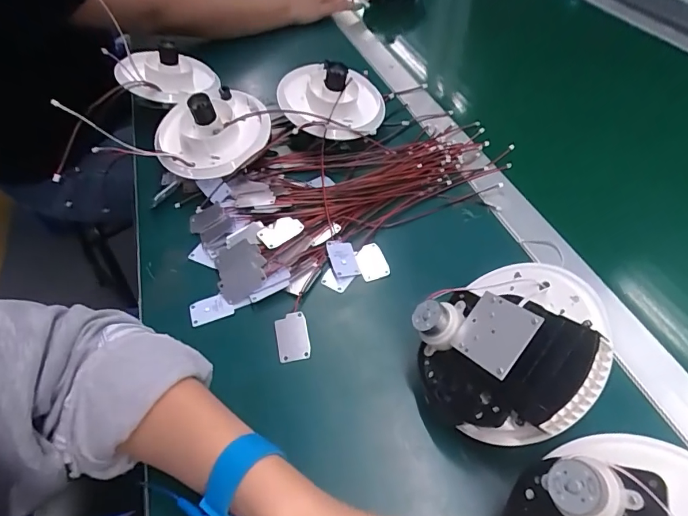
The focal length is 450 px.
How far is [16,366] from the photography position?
9.42 inches

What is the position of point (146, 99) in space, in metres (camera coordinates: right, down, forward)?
(-0.246, -0.197, 0.555)

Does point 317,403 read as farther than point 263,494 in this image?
Yes

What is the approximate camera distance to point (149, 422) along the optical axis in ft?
0.863

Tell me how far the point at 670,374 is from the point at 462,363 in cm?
15.6

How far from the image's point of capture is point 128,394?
10.21 inches

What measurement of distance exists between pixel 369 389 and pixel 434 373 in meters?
0.057

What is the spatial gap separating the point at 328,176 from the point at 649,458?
1.220 feet

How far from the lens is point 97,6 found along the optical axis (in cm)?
47.2

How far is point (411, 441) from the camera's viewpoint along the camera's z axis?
0.315m

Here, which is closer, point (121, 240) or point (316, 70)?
point (316, 70)

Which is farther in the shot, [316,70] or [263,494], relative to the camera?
[316,70]

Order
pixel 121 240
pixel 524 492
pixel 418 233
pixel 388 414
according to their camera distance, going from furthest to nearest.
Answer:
pixel 121 240 > pixel 418 233 > pixel 388 414 > pixel 524 492

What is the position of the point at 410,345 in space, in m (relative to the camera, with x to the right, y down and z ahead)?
(0.053, 0.070, 0.355)

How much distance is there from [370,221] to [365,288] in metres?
0.078

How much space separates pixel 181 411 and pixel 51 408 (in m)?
0.084

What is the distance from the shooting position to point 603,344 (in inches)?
10.13

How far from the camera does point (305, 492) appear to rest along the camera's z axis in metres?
0.227

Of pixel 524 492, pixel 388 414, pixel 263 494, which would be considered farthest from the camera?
pixel 388 414

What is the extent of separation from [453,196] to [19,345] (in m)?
0.386

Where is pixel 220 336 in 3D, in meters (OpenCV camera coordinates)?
(-0.104, 0.066, 0.377)

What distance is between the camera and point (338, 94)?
0.503 metres

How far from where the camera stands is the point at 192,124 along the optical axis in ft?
1.561
